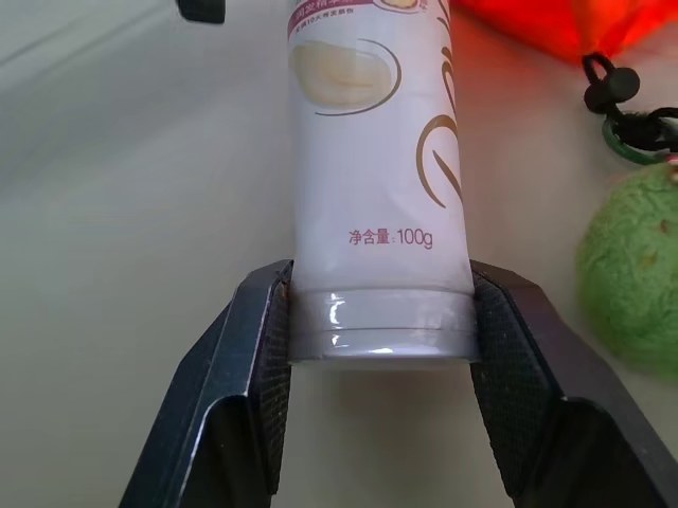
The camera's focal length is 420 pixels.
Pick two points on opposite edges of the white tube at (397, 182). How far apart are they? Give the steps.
Real size ≈ 3.6 cm
Edges: (296, 183), (458, 182)
Apparent size = √((458 - 296)² + (183 - 182)²) = 162 px
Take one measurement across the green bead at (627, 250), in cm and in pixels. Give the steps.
Real size ≈ 4.4 cm
Edges: (627, 179), (627, 363)
Apparent size = 363 - 179 = 184 px
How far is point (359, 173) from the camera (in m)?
0.085
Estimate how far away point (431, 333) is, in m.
0.076
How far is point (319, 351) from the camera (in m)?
0.077
